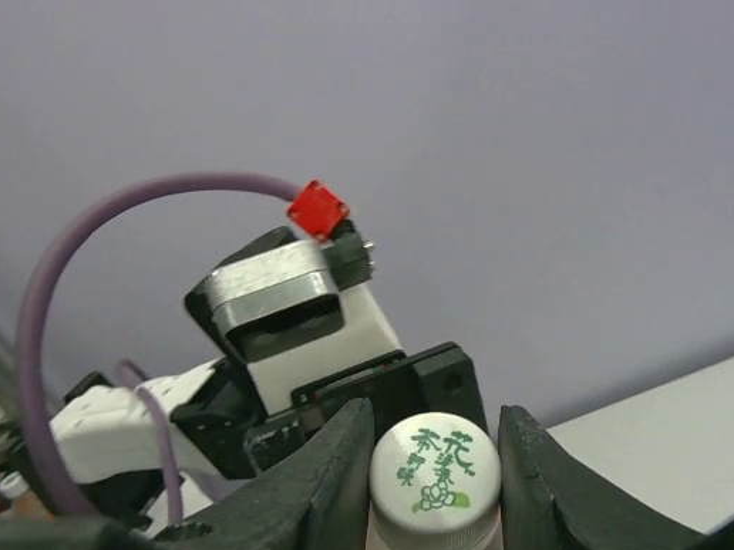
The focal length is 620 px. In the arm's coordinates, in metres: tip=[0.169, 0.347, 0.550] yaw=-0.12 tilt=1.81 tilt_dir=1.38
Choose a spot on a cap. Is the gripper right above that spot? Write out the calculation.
Cap: pixel (433, 469)
Where the gripper would land: below the image
Gap right in the image ≈ 0.001 m
Gap up in the image ≈ -0.023 m (measured parallel to the ground, though from here the point appears above the landing spot)
Image right, in the arm's axes = (cos(yaw), sin(yaw)) = (cos(-0.12), sin(-0.12)) = (0.993, -0.120)
Image up, in the arm's axes = (-sin(yaw), cos(yaw)) = (0.120, 0.993)
Move = gap right × image right + gap up × image up = 0.001 × (0.993, -0.120) + (-0.023) × (0.120, 0.993) = (-0.002, -0.023) m
New position = tip + move = (0.169, 0.347) + (-0.002, -0.023) = (0.167, 0.324) m
Length of the move = √((-0.002)² + (-0.023)²) = 0.023 m
Lined up (within 0.02 m)? 0.023 ≥ 0.02, so no
